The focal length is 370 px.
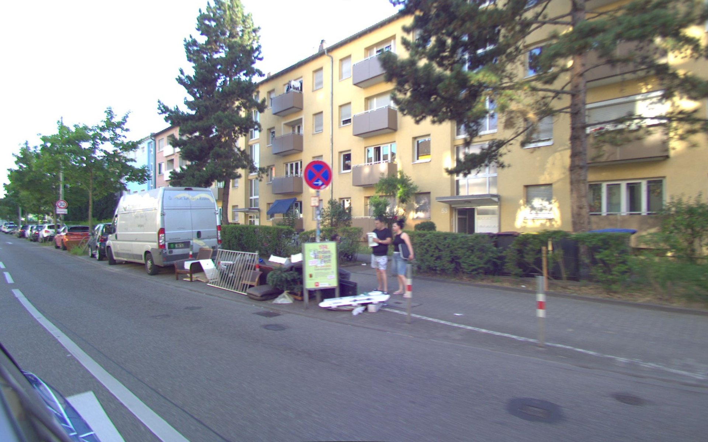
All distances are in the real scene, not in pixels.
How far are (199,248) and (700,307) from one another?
39.5 feet

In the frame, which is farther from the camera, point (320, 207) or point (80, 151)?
point (320, 207)

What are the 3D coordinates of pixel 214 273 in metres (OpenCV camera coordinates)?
(-3.72, 1.45, 10.20)

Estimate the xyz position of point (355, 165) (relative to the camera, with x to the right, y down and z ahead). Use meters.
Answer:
(0.39, -3.05, 21.35)

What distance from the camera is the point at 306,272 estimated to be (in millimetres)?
7708

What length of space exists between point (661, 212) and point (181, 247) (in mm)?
14651

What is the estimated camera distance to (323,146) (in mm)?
23266

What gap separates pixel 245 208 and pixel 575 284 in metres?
26.2

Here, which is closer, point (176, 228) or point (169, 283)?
point (169, 283)

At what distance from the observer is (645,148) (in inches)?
450

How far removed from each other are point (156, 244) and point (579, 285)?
1111 centimetres

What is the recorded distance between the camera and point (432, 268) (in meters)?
9.71

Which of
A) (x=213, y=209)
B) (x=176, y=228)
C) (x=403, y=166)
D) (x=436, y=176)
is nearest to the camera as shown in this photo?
(x=176, y=228)

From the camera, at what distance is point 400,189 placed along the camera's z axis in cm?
1699

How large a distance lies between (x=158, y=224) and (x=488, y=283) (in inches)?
367

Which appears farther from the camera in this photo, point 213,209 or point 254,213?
point 254,213

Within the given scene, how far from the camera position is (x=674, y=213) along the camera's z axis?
10.3m

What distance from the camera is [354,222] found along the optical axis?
66.1 ft

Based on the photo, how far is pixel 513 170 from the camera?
49.3ft

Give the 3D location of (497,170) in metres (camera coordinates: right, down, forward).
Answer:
(6.29, -2.02, 15.47)

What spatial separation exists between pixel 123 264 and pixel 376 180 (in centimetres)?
1172

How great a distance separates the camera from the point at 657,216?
11.1 metres

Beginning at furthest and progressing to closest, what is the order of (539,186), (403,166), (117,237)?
1. (403,166)
2. (539,186)
3. (117,237)
